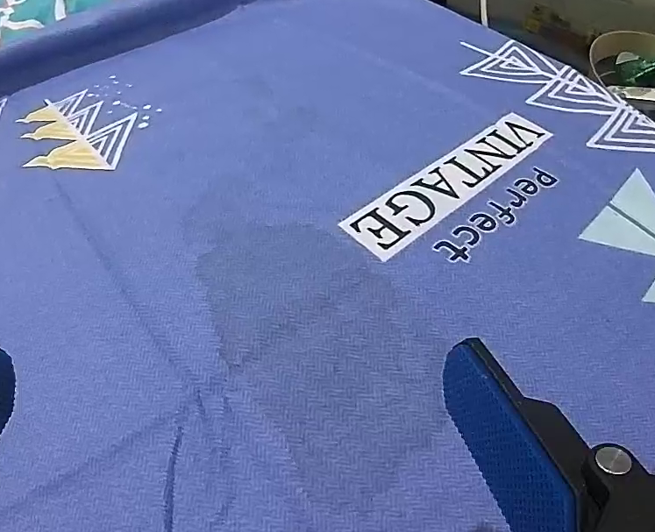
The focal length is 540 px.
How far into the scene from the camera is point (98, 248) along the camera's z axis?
11.29 inches

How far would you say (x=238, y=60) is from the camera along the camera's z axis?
0.431 m

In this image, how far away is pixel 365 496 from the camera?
202mm

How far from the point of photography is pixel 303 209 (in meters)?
0.305

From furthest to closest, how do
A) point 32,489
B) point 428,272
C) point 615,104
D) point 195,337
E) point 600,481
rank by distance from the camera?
point 615,104, point 428,272, point 195,337, point 32,489, point 600,481

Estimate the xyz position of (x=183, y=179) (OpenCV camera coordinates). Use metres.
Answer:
(-0.090, -0.054, 0.325)

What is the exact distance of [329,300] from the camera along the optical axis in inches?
10.39

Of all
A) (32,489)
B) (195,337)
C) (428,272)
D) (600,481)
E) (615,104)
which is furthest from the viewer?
(615,104)

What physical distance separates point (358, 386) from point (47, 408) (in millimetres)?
142

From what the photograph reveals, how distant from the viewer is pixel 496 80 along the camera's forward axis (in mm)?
399

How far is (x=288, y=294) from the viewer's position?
0.874ft

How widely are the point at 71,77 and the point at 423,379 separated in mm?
412

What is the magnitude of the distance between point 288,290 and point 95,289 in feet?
0.336

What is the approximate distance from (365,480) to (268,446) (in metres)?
0.042

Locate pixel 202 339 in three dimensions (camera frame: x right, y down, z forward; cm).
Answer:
(-5.8, 3.5, 24.8)

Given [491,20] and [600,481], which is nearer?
[600,481]

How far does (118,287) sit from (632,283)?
280 mm

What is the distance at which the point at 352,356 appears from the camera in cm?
24.3

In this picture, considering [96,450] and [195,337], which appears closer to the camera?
[96,450]

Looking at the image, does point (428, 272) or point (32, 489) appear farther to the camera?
point (428, 272)

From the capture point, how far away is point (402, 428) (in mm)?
221

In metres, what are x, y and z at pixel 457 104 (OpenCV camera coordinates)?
(0.097, -0.114, 0.373)
